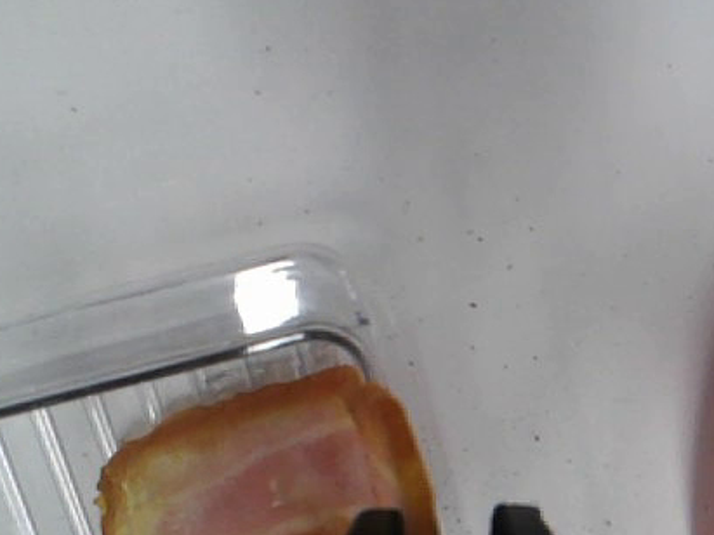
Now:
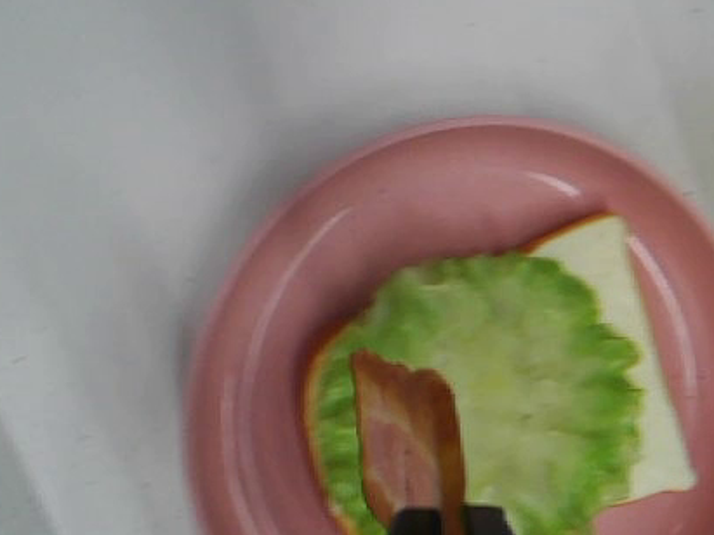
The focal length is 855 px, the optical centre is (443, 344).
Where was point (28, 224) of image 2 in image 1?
[528, 97]
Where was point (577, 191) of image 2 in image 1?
out of view
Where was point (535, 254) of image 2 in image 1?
out of view
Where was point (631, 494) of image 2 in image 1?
out of view
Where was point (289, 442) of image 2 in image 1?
out of view
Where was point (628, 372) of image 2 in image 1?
out of view
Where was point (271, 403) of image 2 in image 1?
out of view
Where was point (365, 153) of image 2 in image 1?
out of view
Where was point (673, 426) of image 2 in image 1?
out of view
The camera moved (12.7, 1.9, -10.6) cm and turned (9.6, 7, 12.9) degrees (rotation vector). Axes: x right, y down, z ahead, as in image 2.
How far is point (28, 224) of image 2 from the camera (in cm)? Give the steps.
Match in image 1: (528, 97)
Lens distortion: small
Without the rotation = (528, 97) rotated by (-9.6, -7, -12.9) degrees = (383, 245)
Shift in x = 383 − 28 = 355 px
Pixels from centre = 383 − 443 = -60 px
Depth = (focal length × move right − pixels from centre × move ahead) / shift = (855 × 12.7 − (-60) × (-10.6)) / 355 = (10858.5 − 636) / 355 = 10222.5 / 355 = 28.8 cm
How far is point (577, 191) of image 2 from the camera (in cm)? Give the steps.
Match in image 1: out of view, so can't triangulate
Depth by eye ≈ 32.7 cm
